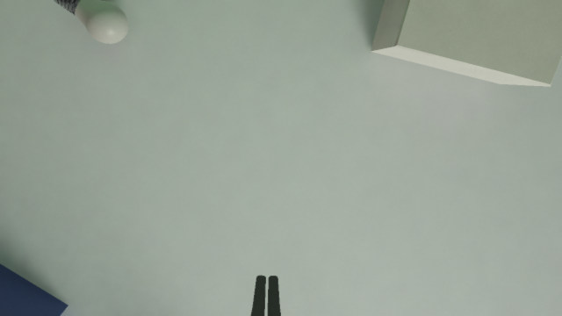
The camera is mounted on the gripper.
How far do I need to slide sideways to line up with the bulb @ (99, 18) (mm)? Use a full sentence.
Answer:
The lateral move that lines the hand up with the bulb @ (99, 18) is 80 mm left.
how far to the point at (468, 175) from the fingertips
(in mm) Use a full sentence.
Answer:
The distance from the fingertips to the point at (468, 175) is 158 mm.
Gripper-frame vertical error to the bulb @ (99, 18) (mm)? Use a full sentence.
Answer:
From the hand camera's perspective, the bulb @ (99, 18) is offset from the gripper centerline by 95 mm up.
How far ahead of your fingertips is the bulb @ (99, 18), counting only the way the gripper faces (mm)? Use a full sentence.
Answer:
Ignoring sideways offset, the bulb @ (99, 18) is ahead of the fingertips along the tool axis by 77 mm.
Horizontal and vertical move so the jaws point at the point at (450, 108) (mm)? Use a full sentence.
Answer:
Lining the jaws up with the point at (450, 108) requires a translation of 105 mm right and 49 mm up.
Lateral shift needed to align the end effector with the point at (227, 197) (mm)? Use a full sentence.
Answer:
In the left-right direction, the point at (227, 197) is displaced from the claw by 25 mm left.
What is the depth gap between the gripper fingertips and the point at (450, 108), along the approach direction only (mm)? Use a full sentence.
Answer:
To be level with the point at (450, 108), the gripper must still advance 101 mm.
